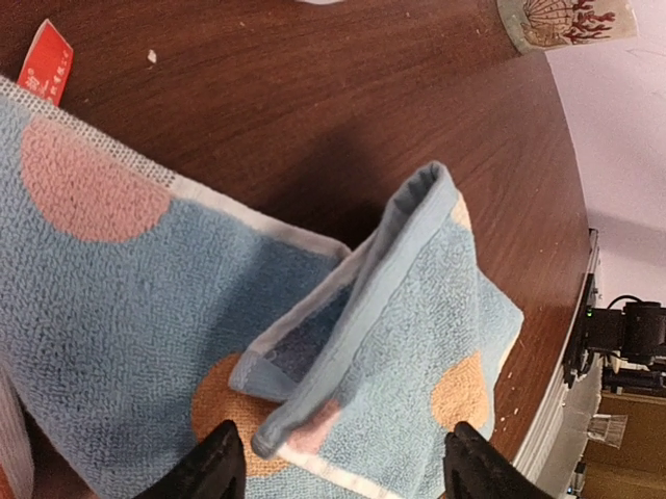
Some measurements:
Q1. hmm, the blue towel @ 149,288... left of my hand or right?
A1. Left, I think.

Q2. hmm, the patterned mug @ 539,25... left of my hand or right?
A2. Right, I think.

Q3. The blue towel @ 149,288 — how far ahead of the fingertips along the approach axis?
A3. 0.011 m in the pointing direction.

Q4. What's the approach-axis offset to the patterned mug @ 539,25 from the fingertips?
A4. The patterned mug @ 539,25 is 0.273 m ahead.

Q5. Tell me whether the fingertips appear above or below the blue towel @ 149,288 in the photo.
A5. The fingertips appear below the blue towel @ 149,288 in the photo.

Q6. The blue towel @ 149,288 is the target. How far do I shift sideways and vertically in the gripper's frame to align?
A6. To center the blue towel @ 149,288 on the tool axis, the gripper moves 0.054 m to the left and 0.044 m up.

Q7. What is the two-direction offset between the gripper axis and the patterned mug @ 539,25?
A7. It's 0.195 m to the right and 0.195 m up in the gripper's frame.

